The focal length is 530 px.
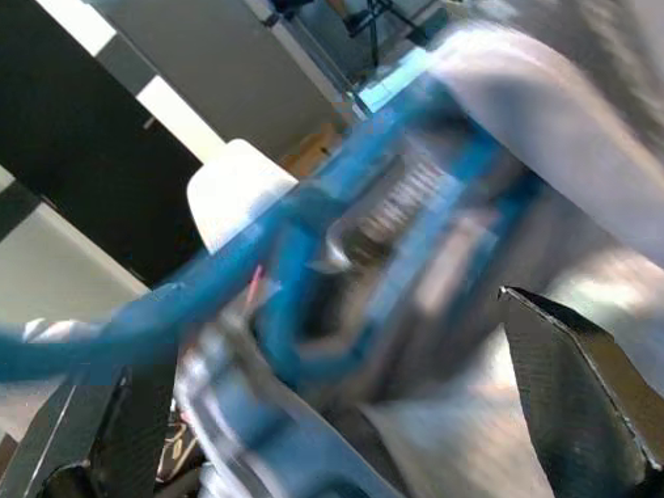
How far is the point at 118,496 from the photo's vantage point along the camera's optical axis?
0.243 ft

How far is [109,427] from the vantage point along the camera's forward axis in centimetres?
7.3

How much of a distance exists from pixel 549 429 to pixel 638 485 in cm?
2.3

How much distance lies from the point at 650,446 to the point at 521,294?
0.041 meters

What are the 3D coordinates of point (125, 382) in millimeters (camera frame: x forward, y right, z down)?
(79, -32, 20)

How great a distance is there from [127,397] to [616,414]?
6.9 cm

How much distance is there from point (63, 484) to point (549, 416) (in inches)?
2.96

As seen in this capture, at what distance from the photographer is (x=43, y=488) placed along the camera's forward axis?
6.3cm

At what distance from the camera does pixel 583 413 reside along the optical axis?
82 mm

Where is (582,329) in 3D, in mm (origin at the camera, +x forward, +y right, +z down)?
(88, 40, 13)

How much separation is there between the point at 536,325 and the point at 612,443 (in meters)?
0.027

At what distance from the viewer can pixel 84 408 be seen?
73 mm

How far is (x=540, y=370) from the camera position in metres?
0.097

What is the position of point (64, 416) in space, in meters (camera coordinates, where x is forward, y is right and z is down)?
(0.071, -0.037, 0.023)

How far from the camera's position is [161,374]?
0.291 ft

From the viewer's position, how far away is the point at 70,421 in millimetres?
71

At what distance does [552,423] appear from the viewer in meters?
0.091
